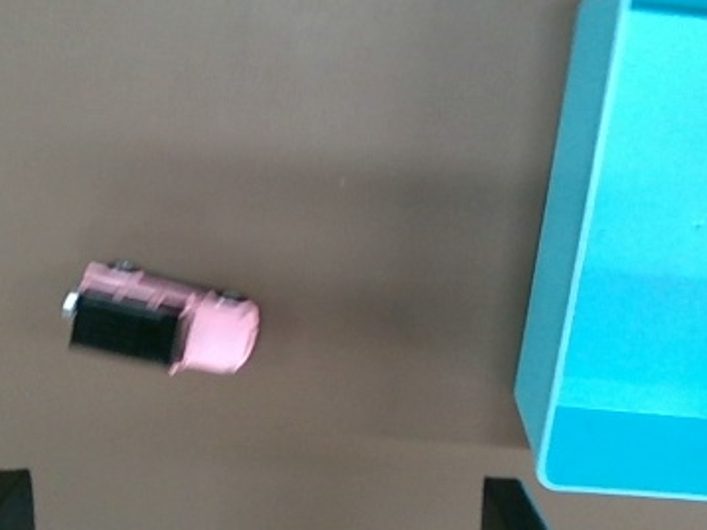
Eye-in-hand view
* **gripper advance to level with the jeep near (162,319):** 12.4 in
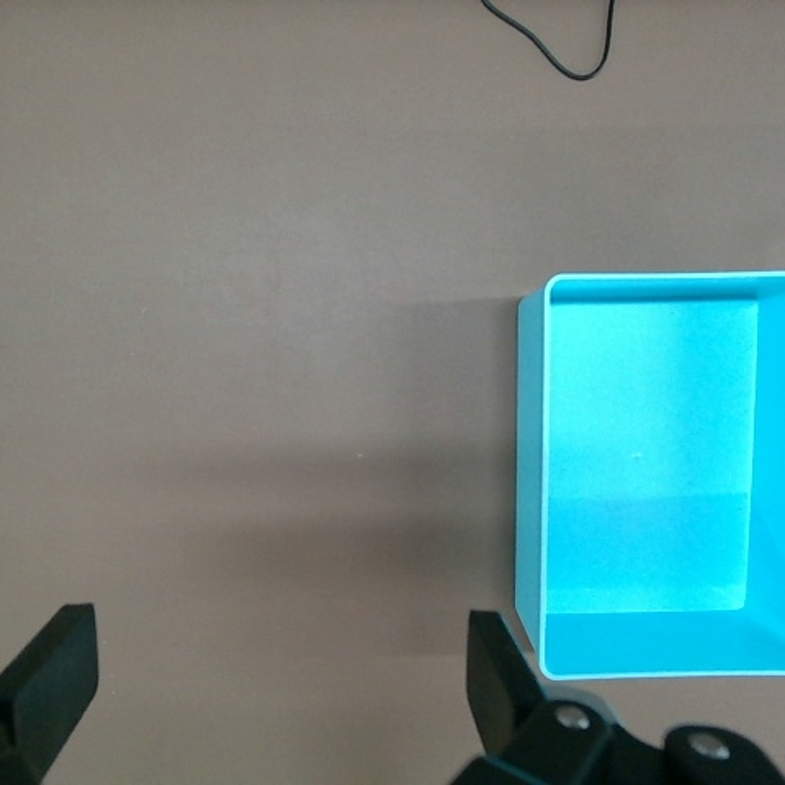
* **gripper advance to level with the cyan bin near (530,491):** 14.0 in
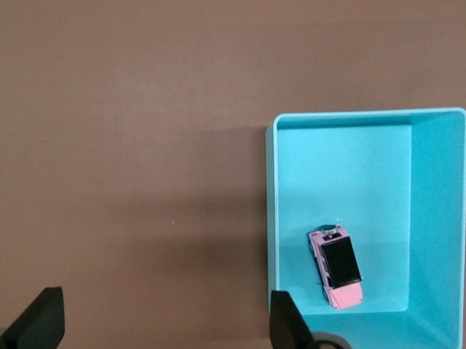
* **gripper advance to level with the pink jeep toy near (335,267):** 12.5 in
